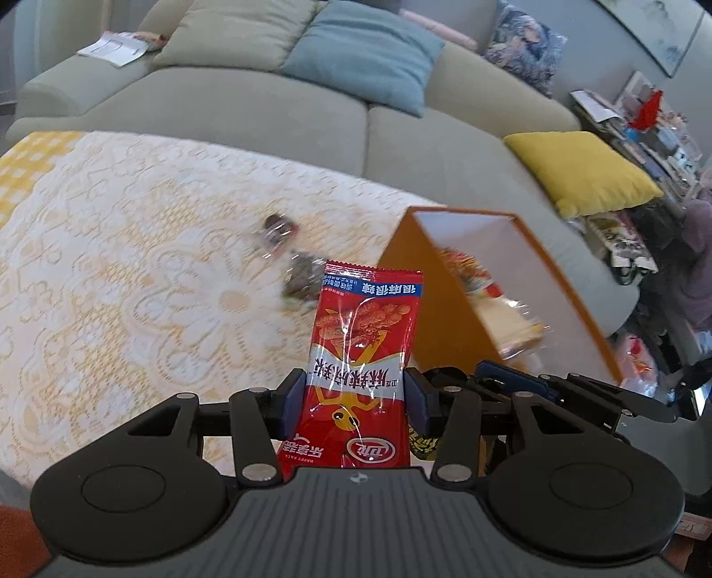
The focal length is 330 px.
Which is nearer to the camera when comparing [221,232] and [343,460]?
[343,460]

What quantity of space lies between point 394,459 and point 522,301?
413 mm

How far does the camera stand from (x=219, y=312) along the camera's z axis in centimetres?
33.2

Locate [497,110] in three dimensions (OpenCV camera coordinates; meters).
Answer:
(0.532, -0.711, 1.035)

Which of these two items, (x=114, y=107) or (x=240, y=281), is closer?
(x=240, y=281)

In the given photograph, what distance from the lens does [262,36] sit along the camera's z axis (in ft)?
2.39

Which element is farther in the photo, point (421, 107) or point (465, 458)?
point (421, 107)

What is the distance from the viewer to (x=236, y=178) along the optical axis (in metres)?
0.47

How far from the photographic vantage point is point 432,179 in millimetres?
672

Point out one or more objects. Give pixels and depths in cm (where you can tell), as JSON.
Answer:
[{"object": "lace tablecloth", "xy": [134, 249]}, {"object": "red snack packet", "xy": [363, 351], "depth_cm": 15.0}]

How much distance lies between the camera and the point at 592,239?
0.84 meters

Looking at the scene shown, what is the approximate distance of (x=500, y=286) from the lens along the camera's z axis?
0.49 meters

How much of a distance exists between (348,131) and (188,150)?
14.62 inches

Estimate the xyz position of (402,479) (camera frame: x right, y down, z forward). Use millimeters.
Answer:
(9, 37, 60)

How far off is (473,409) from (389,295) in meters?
0.09

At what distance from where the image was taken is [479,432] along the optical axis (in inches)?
2.93

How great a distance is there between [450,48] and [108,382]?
134.7 centimetres

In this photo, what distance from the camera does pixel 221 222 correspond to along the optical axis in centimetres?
40.9
